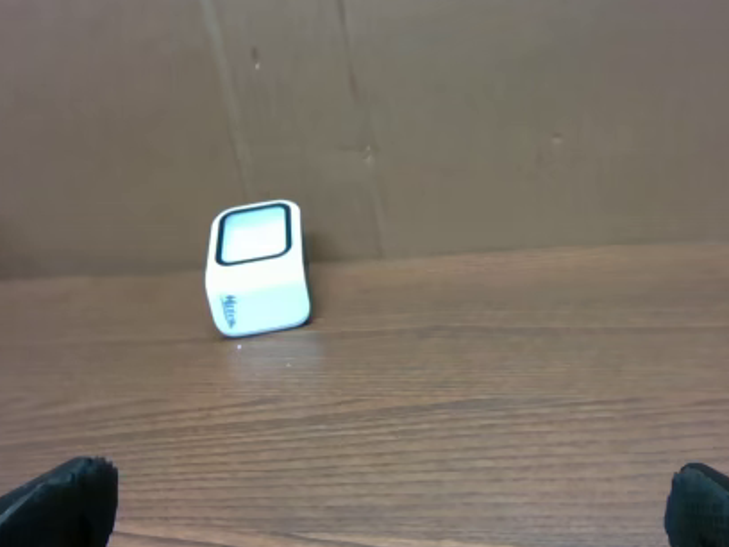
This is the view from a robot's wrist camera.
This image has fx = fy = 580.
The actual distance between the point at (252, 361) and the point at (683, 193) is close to 0.449 m.
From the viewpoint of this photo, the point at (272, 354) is 0.508 m away.
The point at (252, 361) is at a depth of 0.501 m.
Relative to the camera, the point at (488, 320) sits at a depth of 0.498 m.
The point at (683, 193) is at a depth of 0.566 m.
